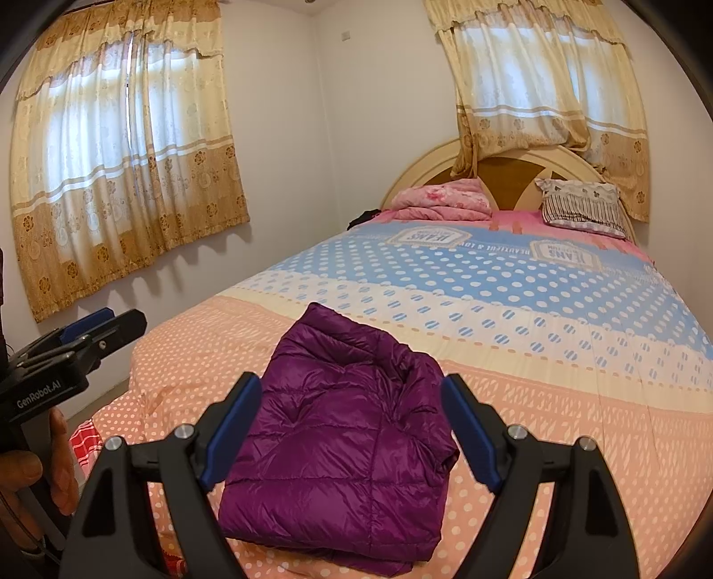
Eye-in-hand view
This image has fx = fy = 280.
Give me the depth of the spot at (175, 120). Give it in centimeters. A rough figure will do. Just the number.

107

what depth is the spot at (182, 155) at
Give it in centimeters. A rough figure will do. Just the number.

119

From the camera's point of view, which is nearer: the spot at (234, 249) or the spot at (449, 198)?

spot at (449, 198)

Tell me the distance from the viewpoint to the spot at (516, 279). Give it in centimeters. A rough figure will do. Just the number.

64

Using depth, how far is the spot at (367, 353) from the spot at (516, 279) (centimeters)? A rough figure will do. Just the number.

52

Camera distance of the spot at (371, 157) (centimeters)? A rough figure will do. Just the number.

197

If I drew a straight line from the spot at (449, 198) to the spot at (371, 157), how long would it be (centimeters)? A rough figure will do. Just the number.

95

